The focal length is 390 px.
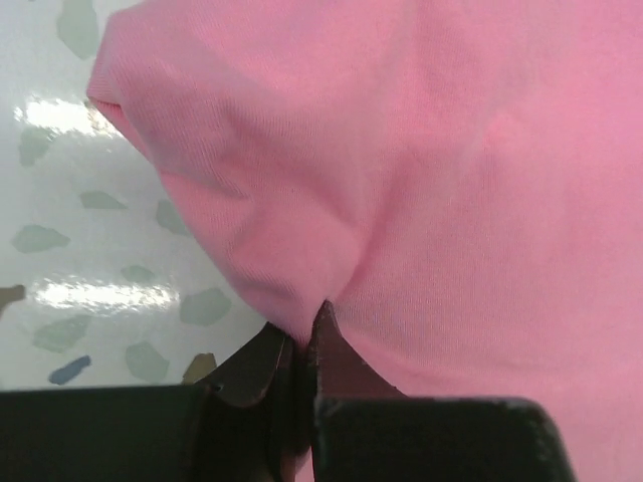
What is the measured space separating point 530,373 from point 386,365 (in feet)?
0.215

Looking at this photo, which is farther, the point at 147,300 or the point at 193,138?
the point at 147,300

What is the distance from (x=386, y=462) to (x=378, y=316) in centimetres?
12.1

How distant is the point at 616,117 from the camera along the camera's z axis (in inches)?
6.15

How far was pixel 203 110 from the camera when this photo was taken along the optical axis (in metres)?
0.115

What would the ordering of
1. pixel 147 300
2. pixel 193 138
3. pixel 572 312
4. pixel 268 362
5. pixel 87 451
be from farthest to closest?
pixel 572 312 → pixel 147 300 → pixel 193 138 → pixel 268 362 → pixel 87 451

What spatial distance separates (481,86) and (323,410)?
0.464 ft

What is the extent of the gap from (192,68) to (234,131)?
2.2 centimetres

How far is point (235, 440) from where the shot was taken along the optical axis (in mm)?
47

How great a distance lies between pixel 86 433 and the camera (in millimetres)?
31

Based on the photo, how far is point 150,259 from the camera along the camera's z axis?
142 mm

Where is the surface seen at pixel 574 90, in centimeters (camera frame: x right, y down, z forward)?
(9.6, -6.0, 15.1)

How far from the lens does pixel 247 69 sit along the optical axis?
0.393ft

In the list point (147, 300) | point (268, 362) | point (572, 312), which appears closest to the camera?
point (268, 362)

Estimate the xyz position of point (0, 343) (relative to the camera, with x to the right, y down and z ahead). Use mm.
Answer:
(-116, 35, 137)

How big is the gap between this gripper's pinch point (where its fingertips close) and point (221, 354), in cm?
3.9

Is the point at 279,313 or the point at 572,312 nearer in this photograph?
the point at 279,313

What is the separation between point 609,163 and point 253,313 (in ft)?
0.513

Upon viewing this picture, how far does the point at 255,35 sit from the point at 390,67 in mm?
46

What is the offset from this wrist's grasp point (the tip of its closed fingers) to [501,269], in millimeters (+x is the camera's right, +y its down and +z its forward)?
(77, -14, 7)

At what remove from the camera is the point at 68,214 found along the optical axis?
0.440ft

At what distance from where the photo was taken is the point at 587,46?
15.0cm

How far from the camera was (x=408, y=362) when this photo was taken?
156mm

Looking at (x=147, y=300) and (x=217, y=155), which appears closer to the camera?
(x=217, y=155)

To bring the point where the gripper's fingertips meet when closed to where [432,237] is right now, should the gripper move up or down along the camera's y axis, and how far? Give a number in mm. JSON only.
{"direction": "up", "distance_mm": 27}

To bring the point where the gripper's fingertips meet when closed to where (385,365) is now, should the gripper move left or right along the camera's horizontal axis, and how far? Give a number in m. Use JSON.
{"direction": "right", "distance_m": 0.031}

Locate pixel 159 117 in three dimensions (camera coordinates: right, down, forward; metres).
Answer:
(-0.050, -0.037, 0.115)
